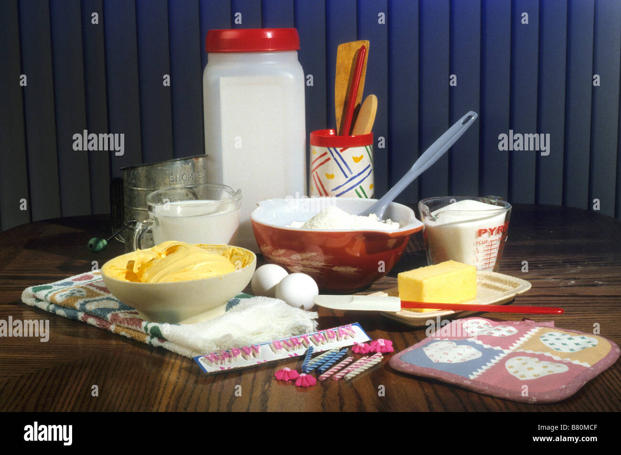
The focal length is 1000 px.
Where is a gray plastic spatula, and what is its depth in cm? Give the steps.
Position in the image: (422, 163)
Edge pixels: (363, 216), (476, 113)
Apparent span = sqrt((476 - 363)**2 + (216 - 113)**2) = 153 px
Physical span ~ 20.3 cm
Distance from the camera = focal length * physical span / apparent span = 1000 * 20.3 / 153 = 132.7 cm
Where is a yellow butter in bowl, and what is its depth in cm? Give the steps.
Position in the image: (176, 263)
Edge pixels: (106, 268), (248, 258)
Apparent span = sqrt((248 - 106)**2 + (268 - 258)**2) = 142 px
Physical span ~ 15.7 cm
Distance from the camera = focal length * physical span / apparent span = 1000 * 15.7 / 142 = 110.6 cm
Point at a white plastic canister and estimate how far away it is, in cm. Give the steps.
Position in the image: (254, 116)
Edge pixels: (251, 28), (256, 250)
Apparent span = sqrt((256 - 251)**2 + (250 - 28)**2) = 222 px
Physical span ~ 30.3 cm
Distance from the camera = focal length * physical span / apparent span = 1000 * 30.3 / 222 = 136.5 cm
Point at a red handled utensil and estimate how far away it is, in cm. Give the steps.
Position in the image: (401, 305)
Edge pixels: (313, 301), (562, 310)
Apparent span = sqrt((562 - 313)**2 + (310 - 301)**2) = 249 px
Physical span ~ 27.1 cm
Distance from the camera = focal length * physical span / apparent span = 1000 * 27.1 / 249 = 108.8 cm
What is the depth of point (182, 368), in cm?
100.1
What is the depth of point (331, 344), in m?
1.034
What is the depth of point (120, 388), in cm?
96.0
